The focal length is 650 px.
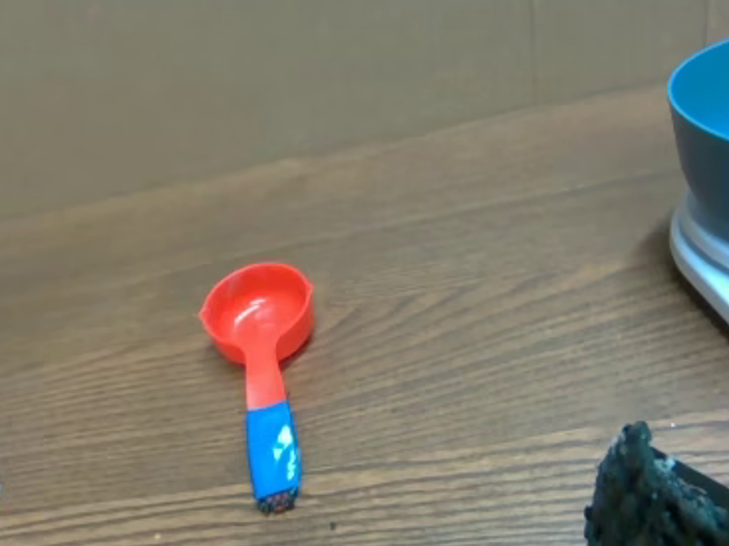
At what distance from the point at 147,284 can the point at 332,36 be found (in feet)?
0.870

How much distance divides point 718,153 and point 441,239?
187mm

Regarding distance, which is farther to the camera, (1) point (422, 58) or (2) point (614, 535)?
(1) point (422, 58)

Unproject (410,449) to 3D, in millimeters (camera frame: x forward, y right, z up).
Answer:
(304, 20, -81)

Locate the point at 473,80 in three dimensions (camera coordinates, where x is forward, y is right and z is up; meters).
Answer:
(0.582, 0.096, 0.173)

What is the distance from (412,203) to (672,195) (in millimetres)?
173

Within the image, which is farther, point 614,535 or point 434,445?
point 434,445

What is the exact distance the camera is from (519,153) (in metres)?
0.527

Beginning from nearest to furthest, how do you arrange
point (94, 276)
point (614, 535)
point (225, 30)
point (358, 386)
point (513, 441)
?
point (614, 535), point (513, 441), point (358, 386), point (94, 276), point (225, 30)

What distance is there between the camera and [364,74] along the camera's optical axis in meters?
0.571

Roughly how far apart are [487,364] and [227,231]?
0.254m

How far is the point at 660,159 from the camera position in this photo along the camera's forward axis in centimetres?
47.9

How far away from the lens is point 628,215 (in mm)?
428

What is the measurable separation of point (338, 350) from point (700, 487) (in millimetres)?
294

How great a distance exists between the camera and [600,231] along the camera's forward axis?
0.419 metres

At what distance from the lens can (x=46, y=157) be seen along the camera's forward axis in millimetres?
585

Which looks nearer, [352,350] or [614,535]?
[614,535]

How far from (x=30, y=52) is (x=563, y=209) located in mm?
460

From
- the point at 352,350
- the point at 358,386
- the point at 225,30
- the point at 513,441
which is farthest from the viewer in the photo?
the point at 225,30

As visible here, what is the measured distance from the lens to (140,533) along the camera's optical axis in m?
0.290

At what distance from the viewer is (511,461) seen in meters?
0.291

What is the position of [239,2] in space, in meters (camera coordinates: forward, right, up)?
(0.527, -0.106, 0.228)

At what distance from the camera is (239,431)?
330 mm
